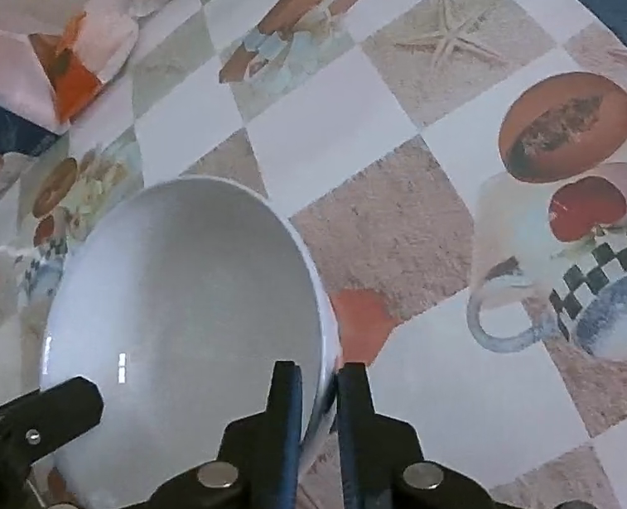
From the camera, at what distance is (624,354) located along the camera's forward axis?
126mm

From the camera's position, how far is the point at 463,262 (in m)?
0.16

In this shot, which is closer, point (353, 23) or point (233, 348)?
point (233, 348)

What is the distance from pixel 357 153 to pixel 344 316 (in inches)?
2.53

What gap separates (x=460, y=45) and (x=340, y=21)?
0.217 ft

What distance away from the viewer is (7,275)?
318 millimetres

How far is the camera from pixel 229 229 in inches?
5.96

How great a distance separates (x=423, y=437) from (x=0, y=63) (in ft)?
1.12

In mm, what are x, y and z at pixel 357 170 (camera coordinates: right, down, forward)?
(17, -32, 194)

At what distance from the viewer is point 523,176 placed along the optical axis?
0.16m

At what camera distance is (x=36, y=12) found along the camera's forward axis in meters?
0.38

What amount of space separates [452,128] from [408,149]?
0.72 inches

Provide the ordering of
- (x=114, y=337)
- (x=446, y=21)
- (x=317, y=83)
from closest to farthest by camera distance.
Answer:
(x=114, y=337), (x=446, y=21), (x=317, y=83)

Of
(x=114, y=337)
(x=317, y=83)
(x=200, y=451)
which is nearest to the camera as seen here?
(x=200, y=451)

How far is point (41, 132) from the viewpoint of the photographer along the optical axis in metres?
0.33

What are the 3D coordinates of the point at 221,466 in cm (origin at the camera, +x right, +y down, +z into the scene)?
(-1.6, 3.7, 8.1)

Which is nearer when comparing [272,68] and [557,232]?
[557,232]

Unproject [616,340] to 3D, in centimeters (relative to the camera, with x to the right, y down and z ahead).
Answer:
(8.9, 2.6, 12.9)

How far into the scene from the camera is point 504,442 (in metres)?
0.14

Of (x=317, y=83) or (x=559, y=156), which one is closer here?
(x=559, y=156)

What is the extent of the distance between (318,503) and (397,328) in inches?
2.61

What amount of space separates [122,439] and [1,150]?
279mm

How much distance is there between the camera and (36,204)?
322 mm
